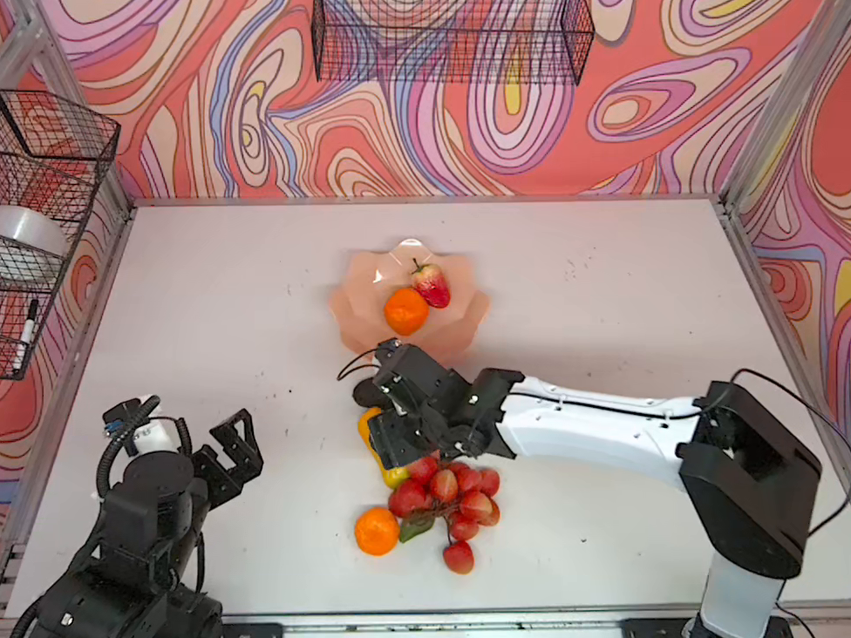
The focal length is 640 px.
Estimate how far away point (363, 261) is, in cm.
109.1
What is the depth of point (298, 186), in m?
1.25
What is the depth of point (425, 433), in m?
0.72
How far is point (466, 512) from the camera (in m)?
0.79
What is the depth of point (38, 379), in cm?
99.4
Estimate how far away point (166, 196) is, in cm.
127.1
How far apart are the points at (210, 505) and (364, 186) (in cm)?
73.6
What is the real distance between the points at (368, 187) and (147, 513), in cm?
84.0
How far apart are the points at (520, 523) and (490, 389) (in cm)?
31.4
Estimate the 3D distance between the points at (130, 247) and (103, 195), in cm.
13.1
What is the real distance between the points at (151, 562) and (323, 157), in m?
0.82
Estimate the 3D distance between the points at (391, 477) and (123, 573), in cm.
38.6
